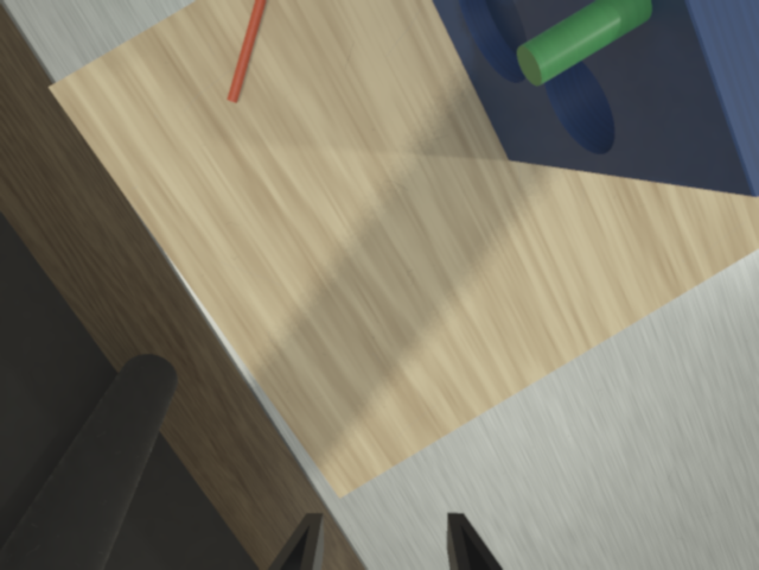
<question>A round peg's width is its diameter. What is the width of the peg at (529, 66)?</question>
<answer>0.4 inches</answer>
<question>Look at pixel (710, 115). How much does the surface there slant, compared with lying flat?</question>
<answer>90°</answer>
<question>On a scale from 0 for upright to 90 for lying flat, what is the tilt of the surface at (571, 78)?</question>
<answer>76°</answer>
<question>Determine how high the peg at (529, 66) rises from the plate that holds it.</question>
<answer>1.2 inches</answer>
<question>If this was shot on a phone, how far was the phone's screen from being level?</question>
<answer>18°</answer>
